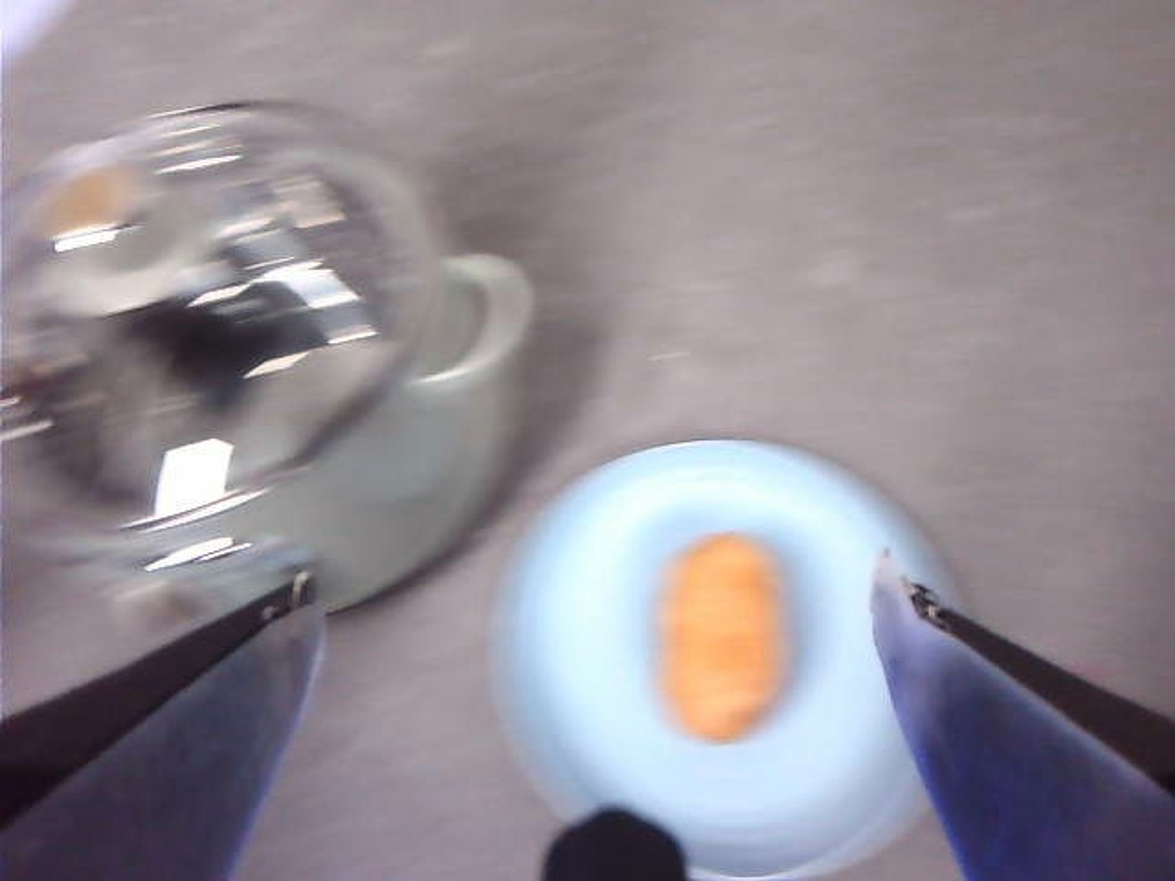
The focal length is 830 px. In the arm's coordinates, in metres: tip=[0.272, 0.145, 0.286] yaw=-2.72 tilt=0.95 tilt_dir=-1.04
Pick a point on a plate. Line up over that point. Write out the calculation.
Plate: pixel (588, 718)
Where the gripper would land: (686, 835)
Offset right in the image ≈ -0.043 m
Offset up in the image ≈ 0.049 m
Image right, in the arm's axes = (cos(yaw), sin(yaw)) = (cos(-2.72), sin(-2.72)) = (-0.912, -0.409)
Image up, in the arm's axes = (-sin(yaw), cos(yaw)) = (0.409, -0.912)
Move = offset right · image right + offset up · image up = -0.043 · (-0.912, -0.409) + 0.049 · (0.409, -0.912) = (0.059, -0.027) m
Target = tip + move = (0.272, 0.145) + (0.059, -0.027) = (0.331, 0.118) m
Length of the move = √(0.059² + (-0.027)²) = 0.065 m
Lined up before the move (within 0.02 m)? 0.065 ≥ 0.02, so no
